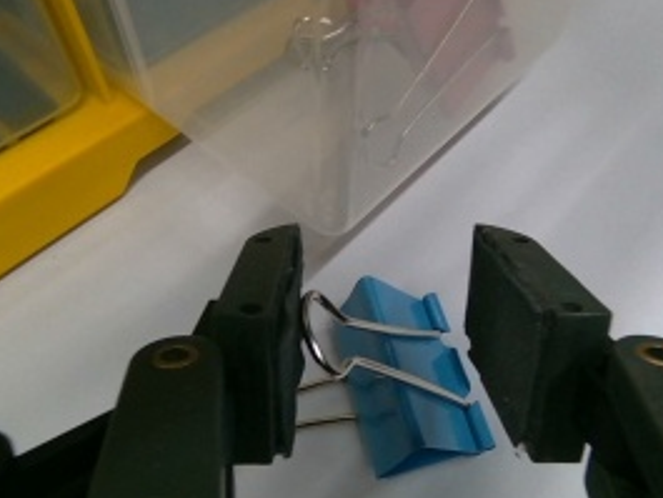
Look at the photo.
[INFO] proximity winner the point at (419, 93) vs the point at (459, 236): The point at (419, 93).
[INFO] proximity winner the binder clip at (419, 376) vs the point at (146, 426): The point at (146, 426).
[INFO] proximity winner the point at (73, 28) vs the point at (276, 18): The point at (276, 18).
